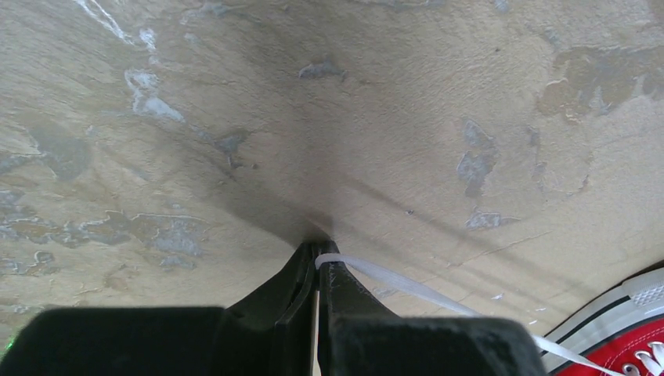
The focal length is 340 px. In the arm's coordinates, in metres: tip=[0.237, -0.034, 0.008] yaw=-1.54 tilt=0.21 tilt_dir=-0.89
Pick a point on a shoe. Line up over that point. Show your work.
Shoe: pixel (611, 332)
Spot straight below the gripper: (318, 243)
Offset right in the image ≈ 0.199 m
Offset up in the image ≈ -0.108 m
Image right, in the arm's axes = (cos(yaw), sin(yaw)) = (cos(-1.54), sin(-1.54)) = (0.031, -1.000)
Image up, in the arm's axes = (-sin(yaw), cos(yaw)) = (1.000, 0.031)
Move = offset right * image right + offset up * image up = 0.199 * (0.031, -1.000) + (-0.108) * (1.000, 0.031) = (-0.102, -0.202) m
New position = tip + move = (0.237, -0.034) + (-0.102, -0.202) = (0.135, -0.236) m
Length of the move = sqrt((-0.102)^2 + (-0.202)^2) = 0.226 m
Lined up before the move (within 0.02 m)? 0.226 >= 0.02, so no
